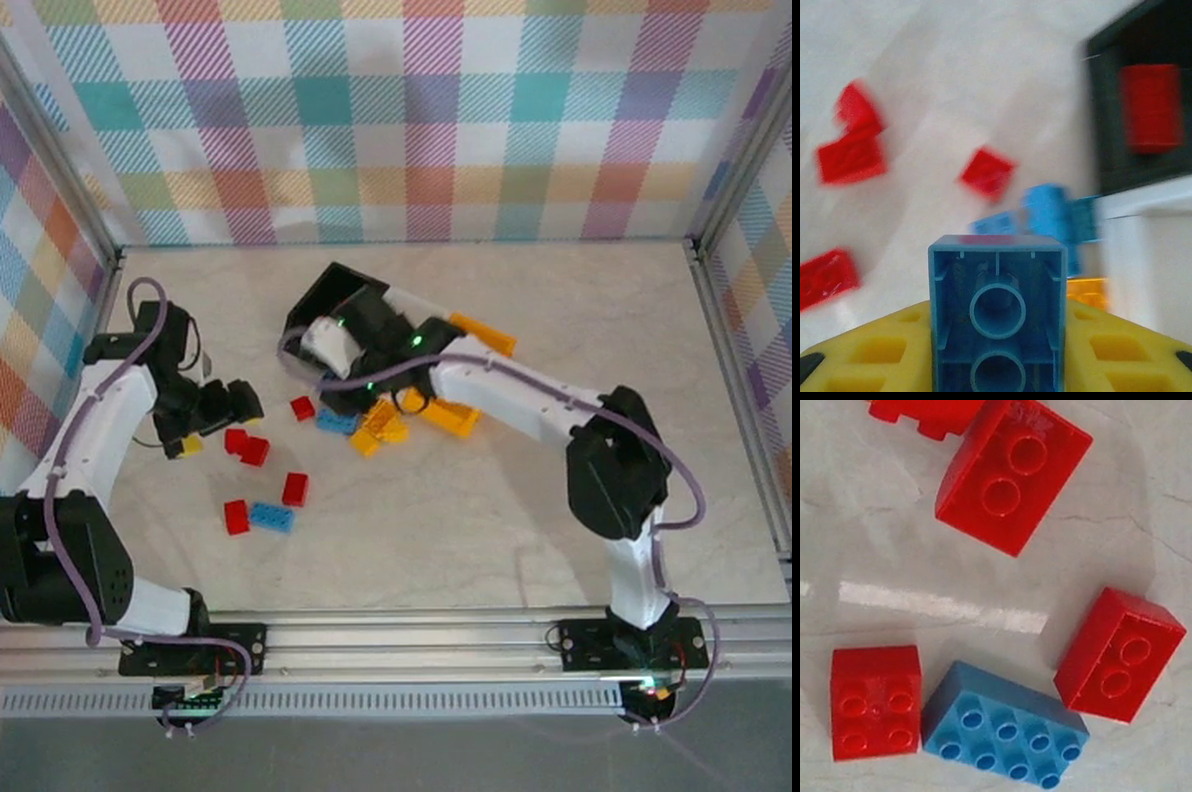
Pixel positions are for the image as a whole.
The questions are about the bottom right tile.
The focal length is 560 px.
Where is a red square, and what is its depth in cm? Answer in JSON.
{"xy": [876, 701], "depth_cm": 19.8}
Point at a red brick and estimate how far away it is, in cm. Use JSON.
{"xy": [1120, 653], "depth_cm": 21.7}
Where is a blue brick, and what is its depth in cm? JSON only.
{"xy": [1005, 725], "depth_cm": 21.4}
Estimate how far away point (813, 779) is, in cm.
22.8
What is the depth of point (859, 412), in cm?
18.0
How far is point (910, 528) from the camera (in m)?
0.20
